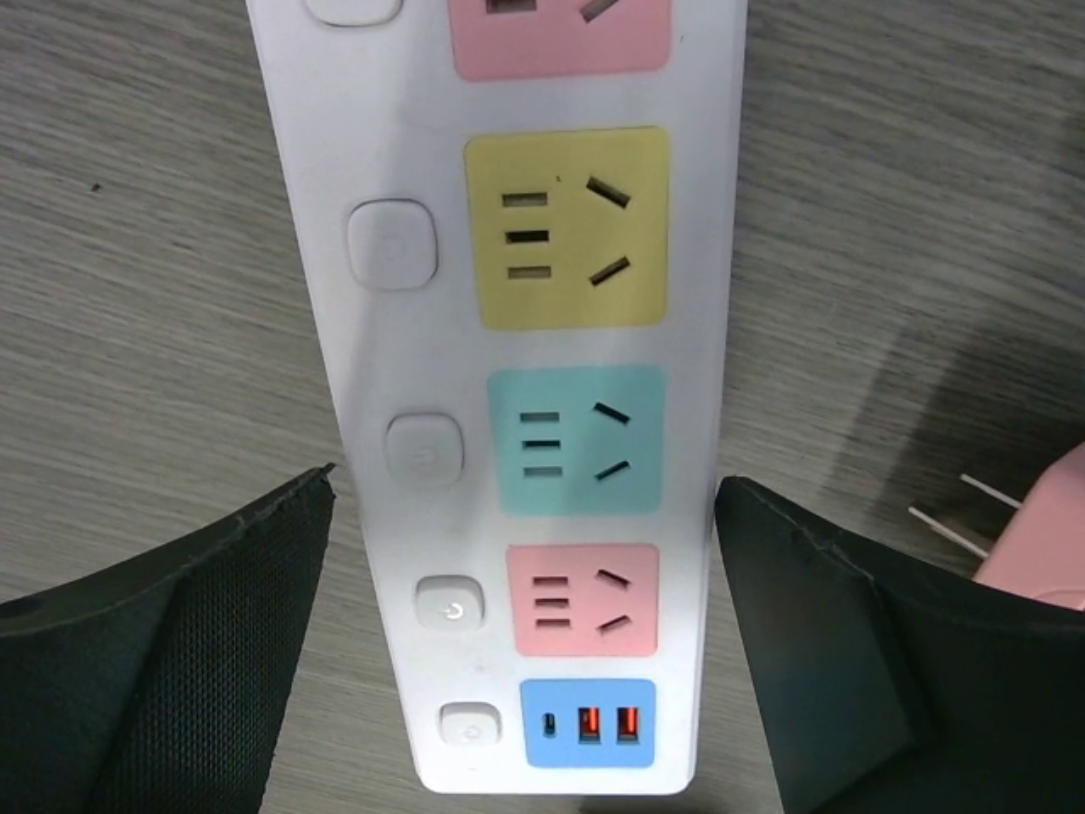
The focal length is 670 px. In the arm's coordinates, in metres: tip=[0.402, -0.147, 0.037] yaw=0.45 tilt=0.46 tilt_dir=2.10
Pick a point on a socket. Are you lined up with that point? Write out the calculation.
Socket: at (567, 204)
Where the gripper would land: (529, 492)
Gap right in the image ≈ 0.007 m
Gap up in the image ≈ 0.063 m
Image right, in the arm's axes = (cos(yaw), sin(yaw)) = (cos(0.45), sin(0.45)) = (0.900, 0.435)
Image up, in the arm's axes = (-sin(yaw), cos(yaw)) = (-0.435, 0.900)
Move = gap right × image right + gap up × image up = 0.007 × (0.900, 0.435) + 0.063 × (-0.435, 0.900) = (-0.021, 0.060) m
New position = tip + move = (0.402, -0.147) + (-0.021, 0.060) = (0.381, -0.087) m
Length of the move = √((-0.021)² + 0.060²) = 0.064 m
Lined up (within 0.02 m)? 0.064 ≥ 0.02, so no
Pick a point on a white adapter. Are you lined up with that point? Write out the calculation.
White adapter: at (511, 170)
Where the gripper would land: (529, 492)
Gap right in the image ≈ -0.002 m
Gap up in the image ≈ 0.069 m
Image right, in the arm's axes = (cos(yaw), sin(yaw)) = (cos(0.45), sin(0.45)) = (0.900, 0.435)
Image up, in the arm's axes = (-sin(yaw), cos(yaw)) = (-0.435, 0.900)
Move = gap right × image right + gap up × image up = -0.002 × (0.900, 0.435) + 0.069 × (-0.435, 0.900) = (-0.032, 0.061) m
New position = tip + move = (0.402, -0.147) + (-0.032, 0.061) = (0.370, -0.086) m
Length of the move = √((-0.032)² + 0.061²) = 0.069 m
Lined up (within 0.02 m)? 0.069 ≥ 0.02, so no
